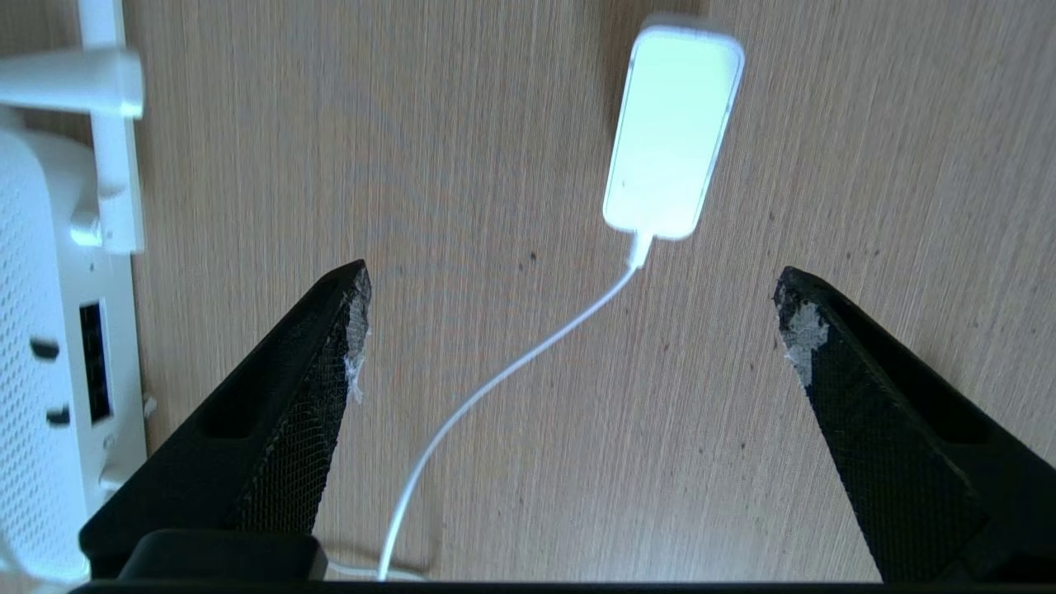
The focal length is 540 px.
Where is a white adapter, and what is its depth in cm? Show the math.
Position in the image: (687, 58)
Endpoints: (620, 115), (720, 141)
Span in the image = √((720 − 620)² + (141 − 115)²) = 103 px
Actual span ≈ 2.8 cm
Depth = focal length × actual span ÷ span in the image = 540 × 2.8 ÷ 103 = 14.7 cm
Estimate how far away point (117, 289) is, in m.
0.23
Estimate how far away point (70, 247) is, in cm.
21.3
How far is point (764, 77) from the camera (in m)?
0.18
